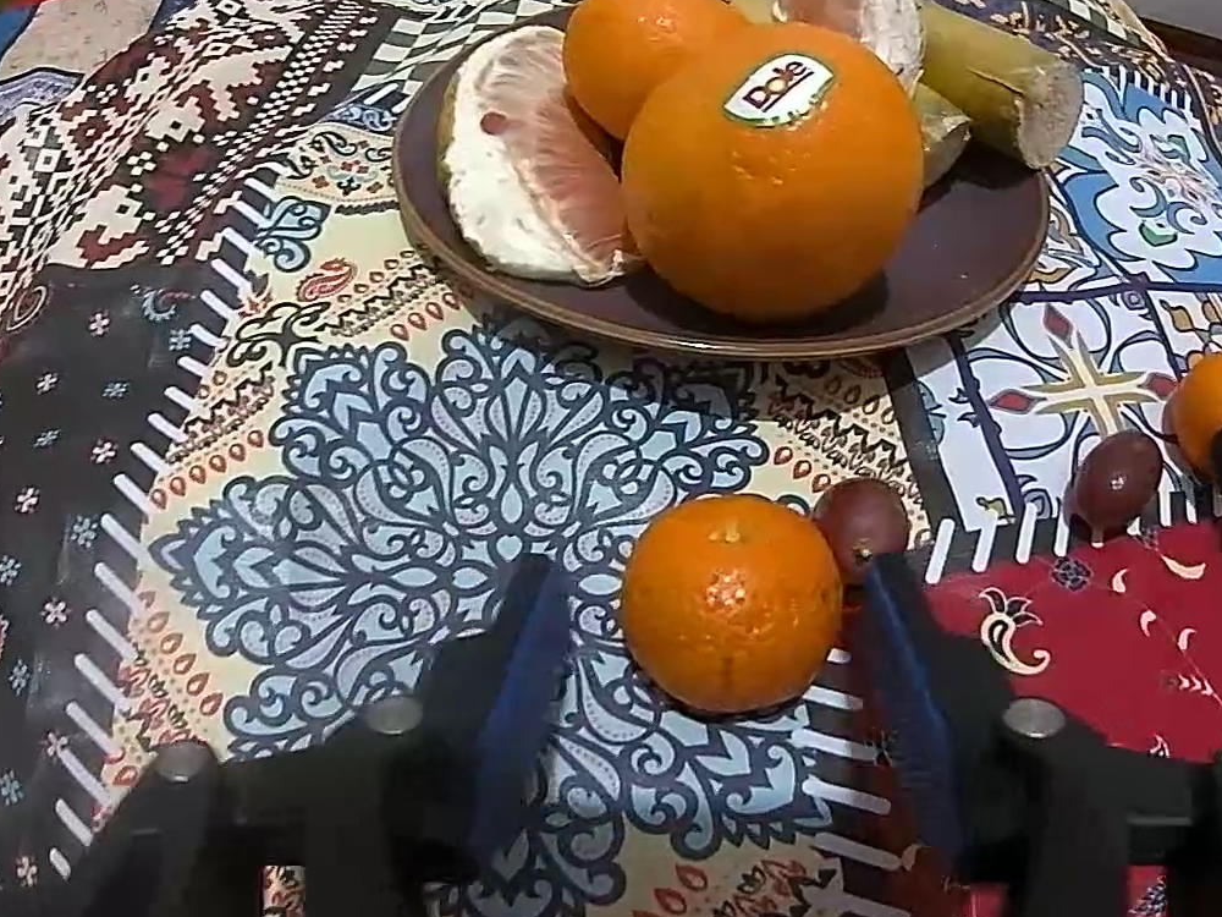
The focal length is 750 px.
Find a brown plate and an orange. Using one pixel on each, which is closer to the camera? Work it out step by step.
Brown plate: at (970, 242), depth ≈ 19.8 cm
Orange: at (732, 600), depth ≈ 11.0 cm
Compare the depths: 11.0 < 19.8
Answer: orange
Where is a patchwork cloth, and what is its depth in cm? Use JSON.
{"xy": [142, 446], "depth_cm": 13.0}
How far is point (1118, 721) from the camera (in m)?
0.120
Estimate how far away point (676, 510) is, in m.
0.123
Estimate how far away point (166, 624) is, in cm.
11.0
